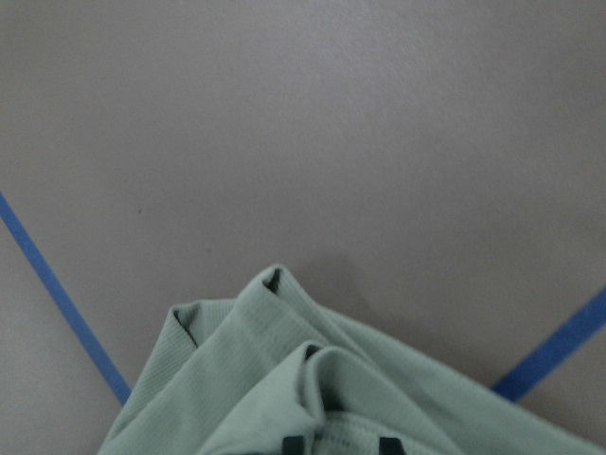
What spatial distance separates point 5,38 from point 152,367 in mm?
253

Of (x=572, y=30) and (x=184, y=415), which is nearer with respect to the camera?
(x=572, y=30)

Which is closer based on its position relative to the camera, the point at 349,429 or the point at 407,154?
the point at 349,429

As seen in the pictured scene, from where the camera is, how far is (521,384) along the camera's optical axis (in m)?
0.176

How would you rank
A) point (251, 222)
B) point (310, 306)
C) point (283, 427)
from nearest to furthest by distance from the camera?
point (283, 427), point (310, 306), point (251, 222)

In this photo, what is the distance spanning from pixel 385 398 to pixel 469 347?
0.137 feet

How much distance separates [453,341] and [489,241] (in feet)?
0.148

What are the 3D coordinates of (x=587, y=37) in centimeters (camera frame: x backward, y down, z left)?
(-18.2, -7.9, -11.9)

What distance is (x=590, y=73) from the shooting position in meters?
0.180

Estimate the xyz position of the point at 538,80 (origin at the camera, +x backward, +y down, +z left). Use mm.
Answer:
(-187, -62, -100)

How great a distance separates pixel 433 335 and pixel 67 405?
0.697 feet

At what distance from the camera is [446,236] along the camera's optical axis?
191 millimetres

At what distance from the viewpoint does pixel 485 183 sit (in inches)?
7.44

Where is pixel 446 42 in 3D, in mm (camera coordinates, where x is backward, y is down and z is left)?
(-201, -85, -65)

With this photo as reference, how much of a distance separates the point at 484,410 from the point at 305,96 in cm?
16.0

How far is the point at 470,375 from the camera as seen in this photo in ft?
0.598

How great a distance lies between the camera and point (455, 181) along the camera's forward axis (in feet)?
0.633

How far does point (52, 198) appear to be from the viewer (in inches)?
10.79

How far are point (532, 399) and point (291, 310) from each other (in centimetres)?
10.4

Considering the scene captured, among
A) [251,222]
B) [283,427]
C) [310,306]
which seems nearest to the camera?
[283,427]

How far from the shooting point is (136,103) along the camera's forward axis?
258mm

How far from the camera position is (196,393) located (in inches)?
8.17

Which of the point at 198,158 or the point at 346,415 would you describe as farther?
the point at 198,158
